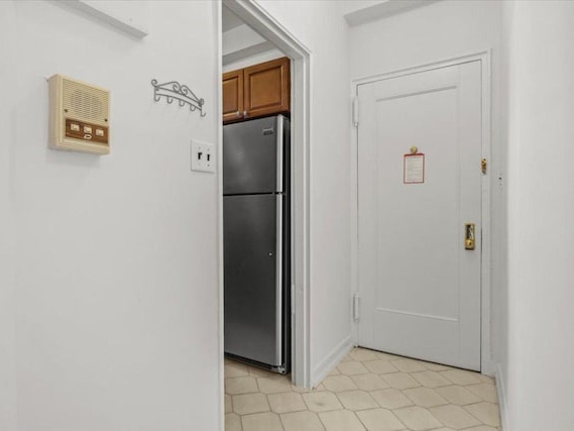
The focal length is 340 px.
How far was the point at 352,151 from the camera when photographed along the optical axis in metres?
2.67

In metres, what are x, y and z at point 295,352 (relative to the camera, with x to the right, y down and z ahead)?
(0.05, 0.84, 2.11)

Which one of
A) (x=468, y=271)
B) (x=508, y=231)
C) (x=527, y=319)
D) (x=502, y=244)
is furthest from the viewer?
(x=468, y=271)

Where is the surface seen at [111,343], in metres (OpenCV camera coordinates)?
(-0.52, 0.38, 1.03)

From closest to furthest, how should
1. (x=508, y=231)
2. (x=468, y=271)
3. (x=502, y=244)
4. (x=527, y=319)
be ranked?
(x=527, y=319) < (x=508, y=231) < (x=502, y=244) < (x=468, y=271)

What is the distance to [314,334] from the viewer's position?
6.97 feet

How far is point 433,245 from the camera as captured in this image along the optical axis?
2.38 metres

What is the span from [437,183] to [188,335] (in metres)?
1.90

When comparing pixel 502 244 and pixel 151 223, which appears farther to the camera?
pixel 502 244

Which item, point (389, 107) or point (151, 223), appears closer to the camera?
point (151, 223)

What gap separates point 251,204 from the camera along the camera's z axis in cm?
229

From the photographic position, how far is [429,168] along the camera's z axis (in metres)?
2.39

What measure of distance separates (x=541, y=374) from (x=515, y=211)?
0.60 m

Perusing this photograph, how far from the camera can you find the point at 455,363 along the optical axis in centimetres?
231

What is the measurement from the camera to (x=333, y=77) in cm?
242

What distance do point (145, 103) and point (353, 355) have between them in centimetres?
221

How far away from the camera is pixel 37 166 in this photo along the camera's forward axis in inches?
33.6

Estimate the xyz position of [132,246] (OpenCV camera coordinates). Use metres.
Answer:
(-0.48, 0.10, 1.08)

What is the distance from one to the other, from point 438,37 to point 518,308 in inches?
76.3

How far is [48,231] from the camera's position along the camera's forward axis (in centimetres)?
88

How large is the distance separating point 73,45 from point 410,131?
83.4 inches

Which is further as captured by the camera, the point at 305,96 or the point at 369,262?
the point at 369,262

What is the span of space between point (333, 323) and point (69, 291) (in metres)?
1.82
